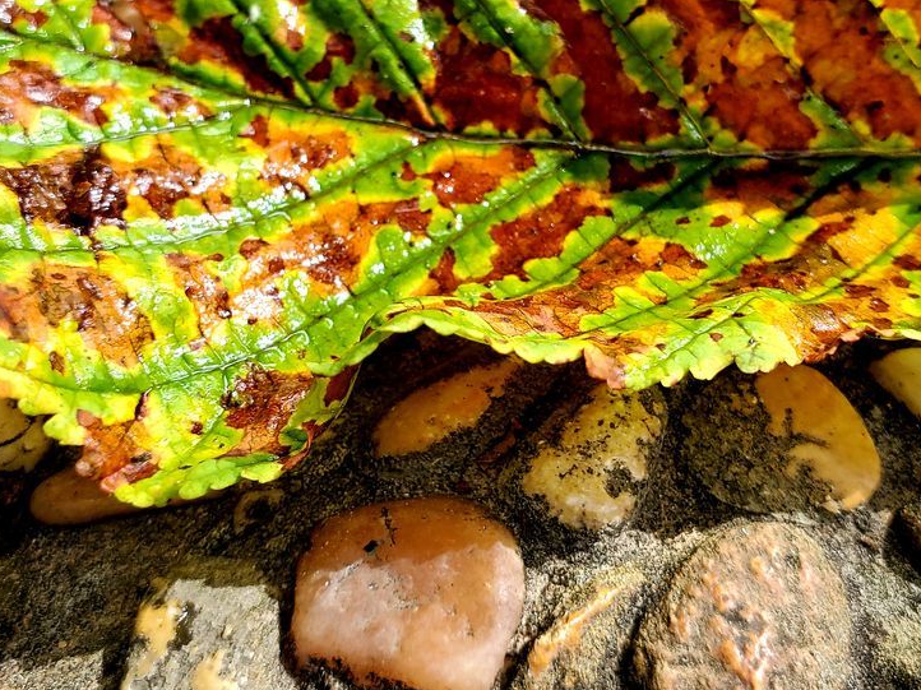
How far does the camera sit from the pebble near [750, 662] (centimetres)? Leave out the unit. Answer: 14.1
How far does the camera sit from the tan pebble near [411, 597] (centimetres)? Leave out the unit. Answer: 14.5
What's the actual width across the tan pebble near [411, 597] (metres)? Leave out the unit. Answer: 0.021
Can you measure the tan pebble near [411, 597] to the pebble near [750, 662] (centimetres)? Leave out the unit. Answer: 3.1
